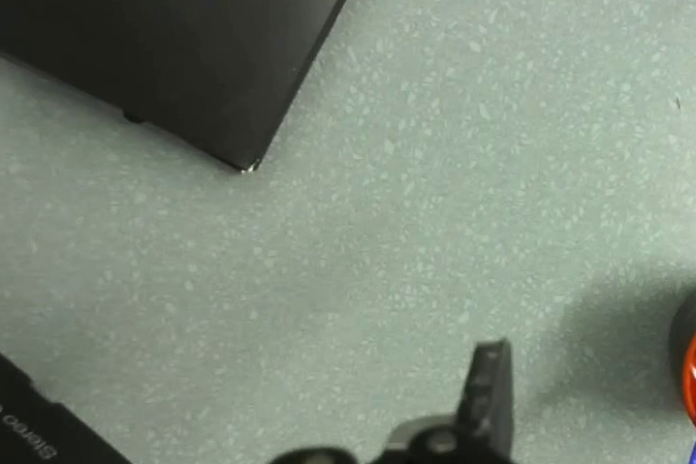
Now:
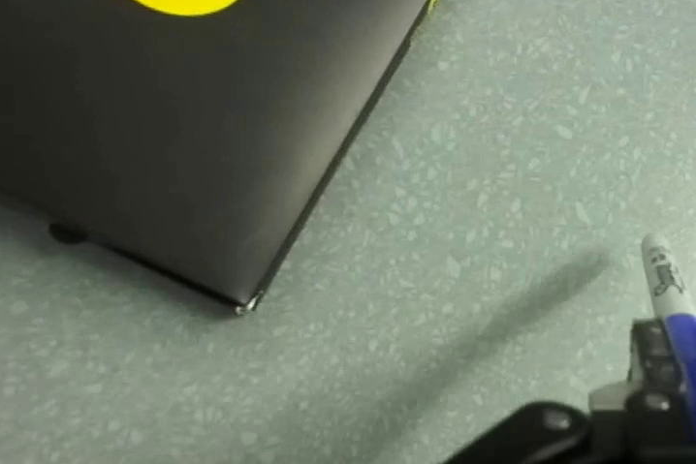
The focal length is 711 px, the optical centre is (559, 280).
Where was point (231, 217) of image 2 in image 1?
[233, 111]
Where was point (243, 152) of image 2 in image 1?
[238, 66]
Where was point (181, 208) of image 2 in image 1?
[201, 105]
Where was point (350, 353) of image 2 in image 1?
[319, 201]
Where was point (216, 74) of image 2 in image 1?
[216, 10]
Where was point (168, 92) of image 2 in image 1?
[185, 24]
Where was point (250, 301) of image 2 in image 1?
[250, 167]
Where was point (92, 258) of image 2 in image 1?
[153, 126]
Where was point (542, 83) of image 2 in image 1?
[460, 5]
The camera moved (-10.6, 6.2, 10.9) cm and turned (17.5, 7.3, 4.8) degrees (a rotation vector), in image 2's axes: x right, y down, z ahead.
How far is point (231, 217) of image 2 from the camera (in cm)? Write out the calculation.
In image 1: (233, 111)
Lens distortion: small
With the camera's turn undone = (233, 111) rotated by (-17.5, -7.3, -4.8) degrees = (119, 360)
Disparity in y = 360 - 217 = 143 px
Pixels from centre = 360 - 280 = 80 px
Depth = (focal length · move down - pixels from centre · move ahead) / disparity = (711 · 6.2 - 80 · 10.9) / 143 = (4408.2 - 872) / 143 = 3536.2 / 143 = 24.7 cm
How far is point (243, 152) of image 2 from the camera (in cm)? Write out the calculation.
In image 1: (238, 66)
Lens distortion: small
With the camera's turn undone = (238, 66) rotated by (-17.5, -7.3, -4.8) degrees = (128, 315)
Disparity in y = 315 - 152 = 163 px
Pixels from centre = 315 - 280 = 35 px
Depth = (focal length · move down - pixels from centre · move ahead) / disparity = (711 · 6.2 - 35 · 10.9) / 163 = (4408.2 - 381.5) / 163 = 4026.7 / 163 = 24.7 cm
